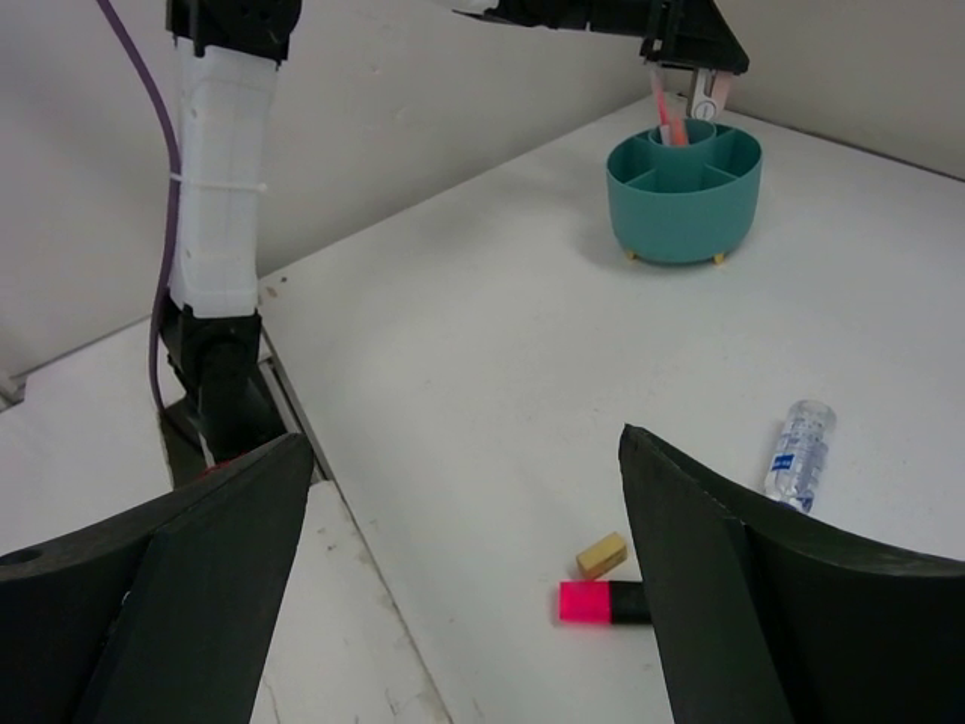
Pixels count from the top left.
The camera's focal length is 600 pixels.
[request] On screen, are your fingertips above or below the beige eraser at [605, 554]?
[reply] above
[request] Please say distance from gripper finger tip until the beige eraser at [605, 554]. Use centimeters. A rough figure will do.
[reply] roughly 28 cm
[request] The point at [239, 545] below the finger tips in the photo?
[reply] yes
